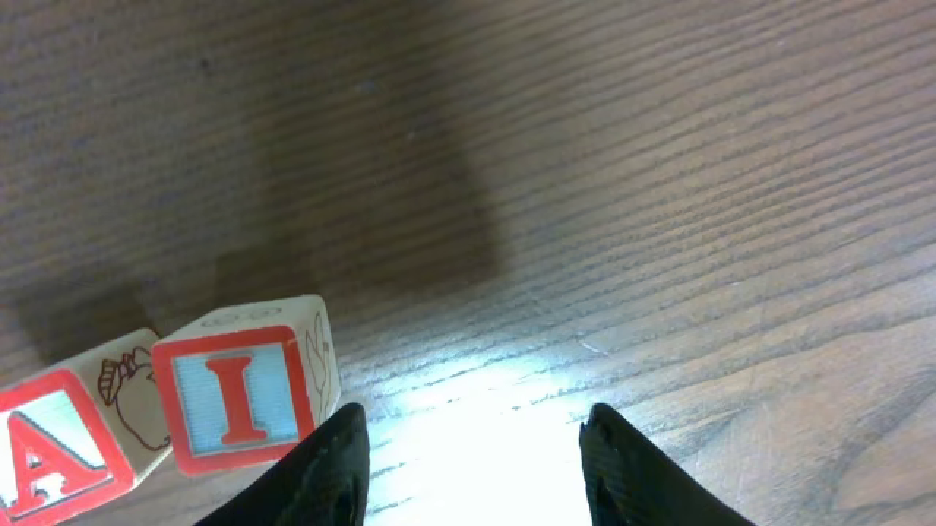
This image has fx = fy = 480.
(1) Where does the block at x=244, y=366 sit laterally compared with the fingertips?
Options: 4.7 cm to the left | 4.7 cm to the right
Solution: 4.7 cm to the left
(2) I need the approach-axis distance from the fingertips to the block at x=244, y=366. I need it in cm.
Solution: 0.9 cm
